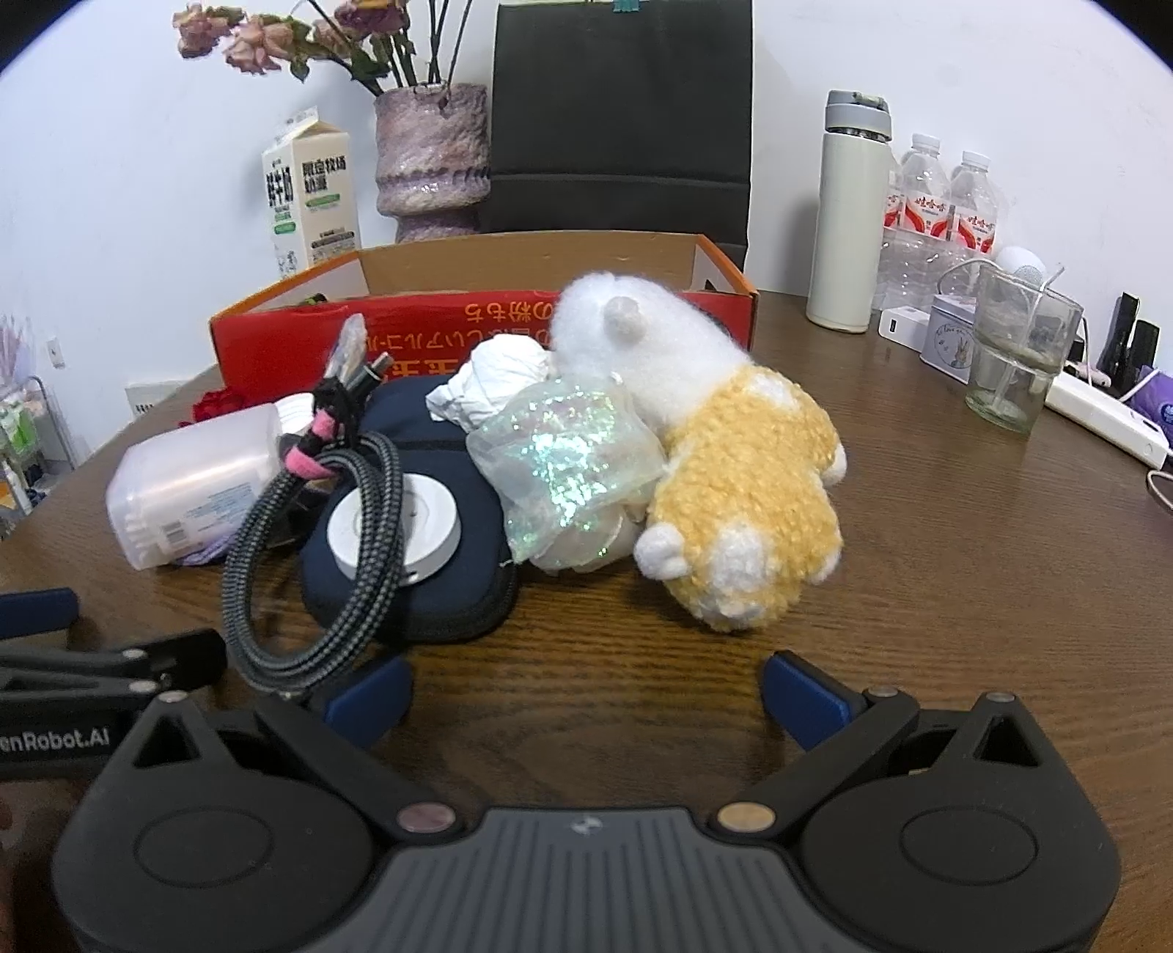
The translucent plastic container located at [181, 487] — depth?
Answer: 173 millimetres
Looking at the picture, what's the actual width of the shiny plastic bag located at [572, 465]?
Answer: 49 millimetres
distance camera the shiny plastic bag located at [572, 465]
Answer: 147 millimetres
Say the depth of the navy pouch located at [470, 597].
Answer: 155 millimetres
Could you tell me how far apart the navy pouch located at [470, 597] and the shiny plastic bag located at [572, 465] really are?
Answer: 48 millimetres
